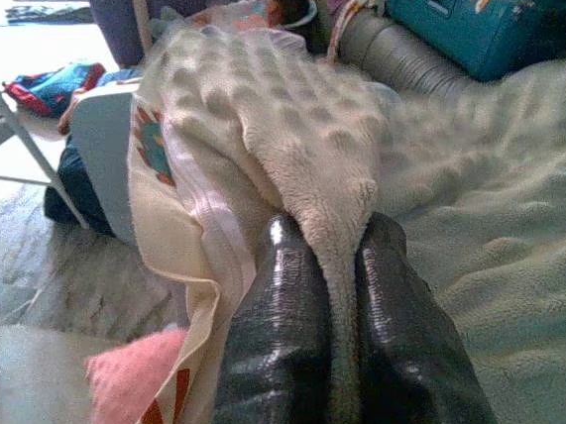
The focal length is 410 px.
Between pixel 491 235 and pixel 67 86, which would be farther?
pixel 67 86

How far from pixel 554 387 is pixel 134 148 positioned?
0.142m

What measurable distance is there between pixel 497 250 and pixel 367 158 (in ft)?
0.148

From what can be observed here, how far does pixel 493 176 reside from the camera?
0.455ft

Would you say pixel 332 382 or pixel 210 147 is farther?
pixel 210 147

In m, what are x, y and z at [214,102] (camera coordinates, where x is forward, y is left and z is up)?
(0.130, 0.022, 0.035)

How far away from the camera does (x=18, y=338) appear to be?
87.6 cm

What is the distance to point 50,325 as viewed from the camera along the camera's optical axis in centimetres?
89.7

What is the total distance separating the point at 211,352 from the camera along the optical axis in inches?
3.51

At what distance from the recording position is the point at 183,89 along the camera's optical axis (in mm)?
143

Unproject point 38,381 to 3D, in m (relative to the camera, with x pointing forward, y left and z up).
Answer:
(0.816, 0.483, -0.336)

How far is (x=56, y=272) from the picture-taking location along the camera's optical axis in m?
0.993

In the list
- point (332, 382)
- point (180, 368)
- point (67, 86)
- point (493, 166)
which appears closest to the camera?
point (332, 382)

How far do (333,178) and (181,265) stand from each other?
5.0 cm

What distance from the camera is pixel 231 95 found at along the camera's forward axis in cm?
12.8

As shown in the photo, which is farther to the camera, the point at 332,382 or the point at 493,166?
the point at 493,166

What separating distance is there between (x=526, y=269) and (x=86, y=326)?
96.7 centimetres

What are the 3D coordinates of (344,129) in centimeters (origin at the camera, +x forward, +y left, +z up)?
(11.8, -1.8, 2.4)

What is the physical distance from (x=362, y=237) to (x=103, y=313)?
0.966m

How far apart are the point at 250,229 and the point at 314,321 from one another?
0.046 metres

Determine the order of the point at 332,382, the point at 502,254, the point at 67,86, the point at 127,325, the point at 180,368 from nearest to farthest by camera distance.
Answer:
the point at 332,382 → the point at 180,368 → the point at 502,254 → the point at 127,325 → the point at 67,86

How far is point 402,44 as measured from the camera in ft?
3.662

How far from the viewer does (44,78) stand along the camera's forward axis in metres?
1.508
